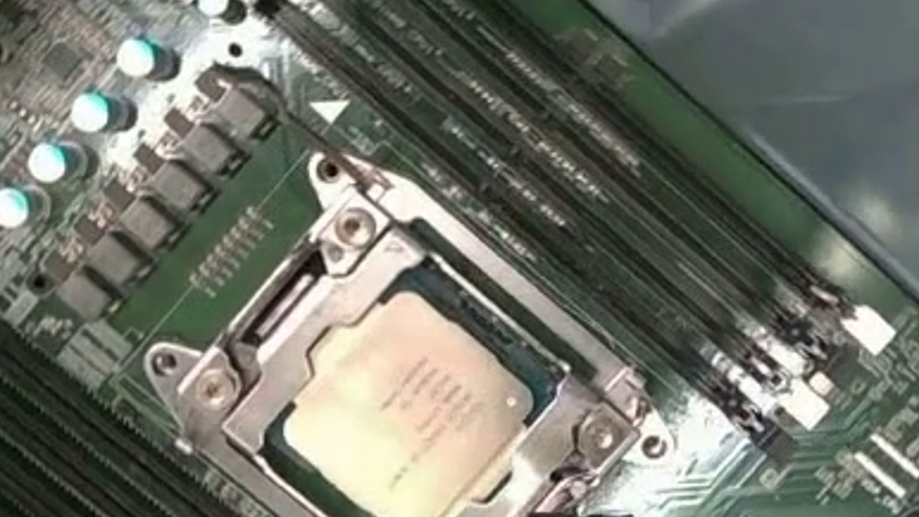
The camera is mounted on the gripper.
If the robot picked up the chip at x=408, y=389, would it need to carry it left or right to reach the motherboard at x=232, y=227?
left
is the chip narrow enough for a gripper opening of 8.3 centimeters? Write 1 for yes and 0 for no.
1
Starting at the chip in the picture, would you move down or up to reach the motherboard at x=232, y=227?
up
